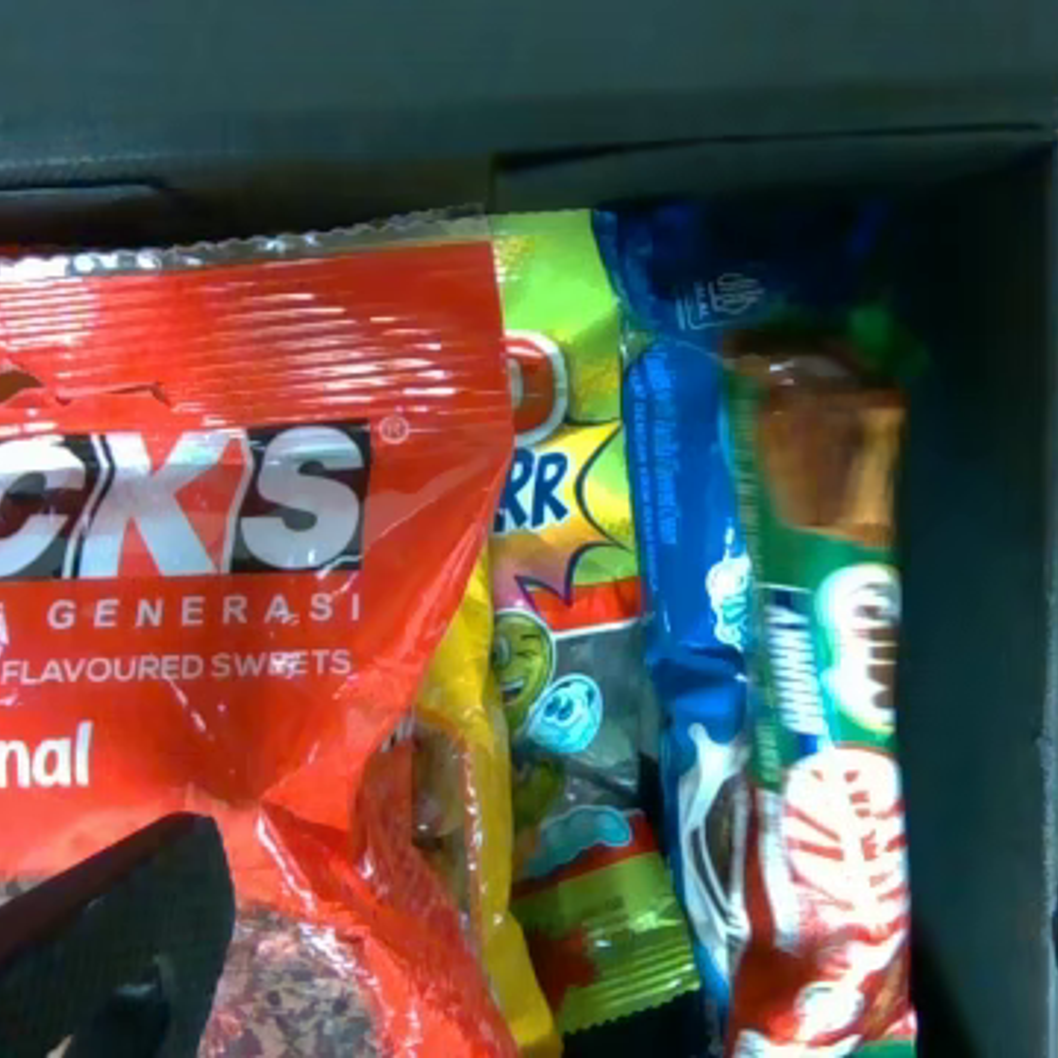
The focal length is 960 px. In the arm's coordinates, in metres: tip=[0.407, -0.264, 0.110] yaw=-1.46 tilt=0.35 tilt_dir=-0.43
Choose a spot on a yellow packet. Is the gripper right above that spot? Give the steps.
Yellow packet: pixel (462, 765)
Where the gripper would land: (544, 639)
Error right in the image ≈ -0.015 m
Error up in the image ≈ -0.015 m
Image right, in the arm's axes = (cos(yaw), sin(yaw)) = (cos(-1.46), sin(-1.46)) = (0.111, -0.994)
Image up, in the arm's axes = (-sin(yaw), cos(yaw)) = (0.994, 0.111)
Move = error right × image right + error up × image up = -0.015 × (0.111, -0.994) + (-0.015) × (0.994, 0.111) = (-0.017, 0.013) m
Target = tip + move = (0.407, -0.264) + (-0.017, 0.013) = (0.390, -0.251) m
Distance to move = √((-0.017)² + 0.013²) = 0.021 m
Lined up (within 0.02 m)? 0.021 ≥ 0.02, so no
